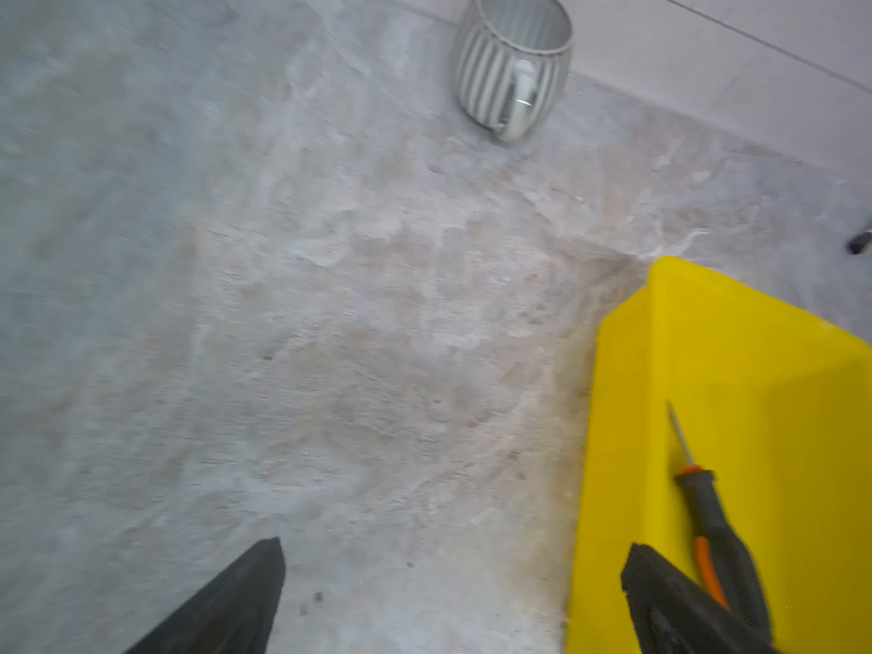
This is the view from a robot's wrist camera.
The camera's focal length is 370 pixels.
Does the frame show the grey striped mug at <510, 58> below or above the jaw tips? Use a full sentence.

The grey striped mug at <510, 58> appears above the jaw tips in the frame.

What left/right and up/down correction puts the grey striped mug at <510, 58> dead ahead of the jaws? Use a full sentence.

Centering the claw on the grey striped mug at <510, 58> means moving it 4.1 centimeters right and 14.0 centimeters up.

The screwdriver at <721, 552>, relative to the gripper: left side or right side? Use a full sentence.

To center on the screwdriver at <721, 552>, the arm must translate right.

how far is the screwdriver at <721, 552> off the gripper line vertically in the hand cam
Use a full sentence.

To bring the jaws onto the screwdriver at <721, 552> vertically in the wrist view, the gripper should travel 13.3 centimeters down.

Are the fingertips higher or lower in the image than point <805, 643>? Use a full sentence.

In the image, the fingertips appear higher than point <805, 643>.

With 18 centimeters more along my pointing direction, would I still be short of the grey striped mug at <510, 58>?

yes

